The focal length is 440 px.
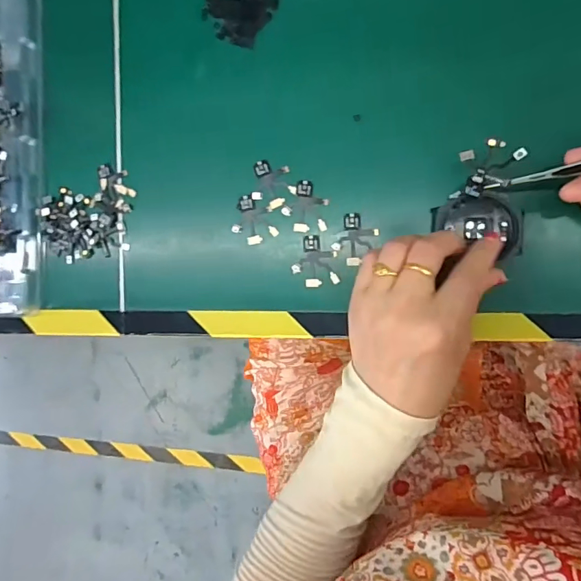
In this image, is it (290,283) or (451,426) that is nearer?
(290,283)

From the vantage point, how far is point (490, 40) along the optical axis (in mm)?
335

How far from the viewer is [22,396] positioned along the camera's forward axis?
4.473 ft

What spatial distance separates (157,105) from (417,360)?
25.5 cm

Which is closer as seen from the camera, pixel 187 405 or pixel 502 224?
pixel 502 224

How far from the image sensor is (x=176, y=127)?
321 millimetres

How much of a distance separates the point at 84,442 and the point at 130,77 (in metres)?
1.21

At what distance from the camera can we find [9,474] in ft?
4.54

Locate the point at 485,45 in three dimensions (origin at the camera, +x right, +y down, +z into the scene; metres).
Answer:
(0.152, -0.192, 0.336)

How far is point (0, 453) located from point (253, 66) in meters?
1.52

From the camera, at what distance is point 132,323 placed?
0.34 m

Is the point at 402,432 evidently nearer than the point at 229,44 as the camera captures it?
Yes

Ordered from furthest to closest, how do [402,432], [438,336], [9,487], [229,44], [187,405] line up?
1. [9,487]
2. [187,405]
3. [229,44]
4. [402,432]
5. [438,336]

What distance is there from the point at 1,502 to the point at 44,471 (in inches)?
9.06

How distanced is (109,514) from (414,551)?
1228 millimetres

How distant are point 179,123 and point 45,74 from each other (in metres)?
0.13

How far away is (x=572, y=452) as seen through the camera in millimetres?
363

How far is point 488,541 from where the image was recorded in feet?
0.73

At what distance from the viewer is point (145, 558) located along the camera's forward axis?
1207 millimetres

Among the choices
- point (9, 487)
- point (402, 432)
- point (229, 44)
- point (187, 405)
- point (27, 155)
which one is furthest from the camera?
point (9, 487)

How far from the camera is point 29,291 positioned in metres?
0.35

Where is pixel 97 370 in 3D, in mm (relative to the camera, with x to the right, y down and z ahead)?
(-528, 215, 1227)

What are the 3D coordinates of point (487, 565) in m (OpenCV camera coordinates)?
(0.092, 0.128, 0.220)
